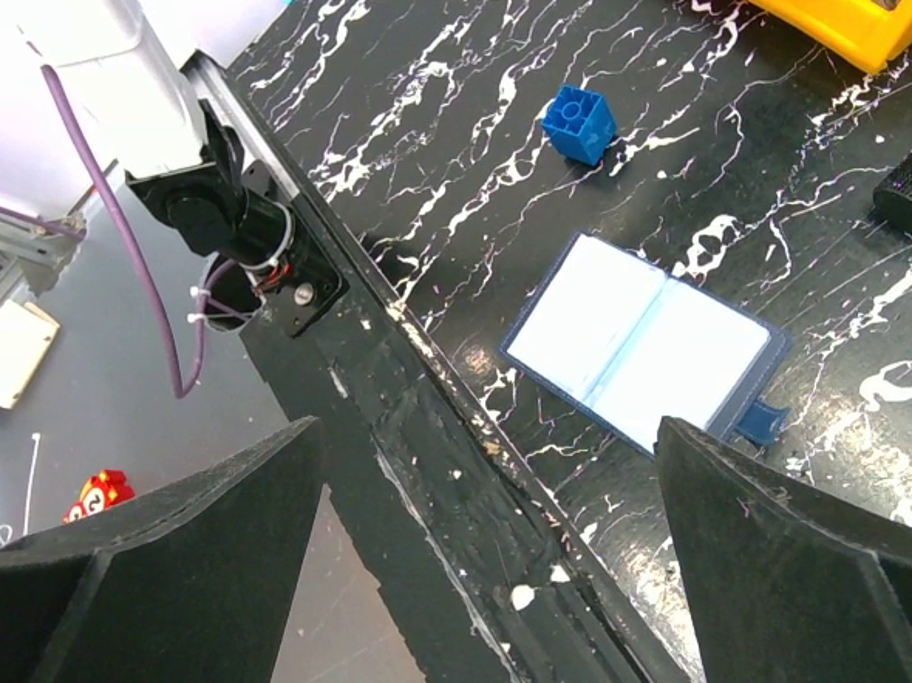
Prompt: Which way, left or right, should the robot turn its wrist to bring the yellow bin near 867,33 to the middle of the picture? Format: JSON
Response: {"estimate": "right"}

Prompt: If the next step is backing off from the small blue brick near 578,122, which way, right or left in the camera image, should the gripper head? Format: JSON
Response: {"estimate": "left"}

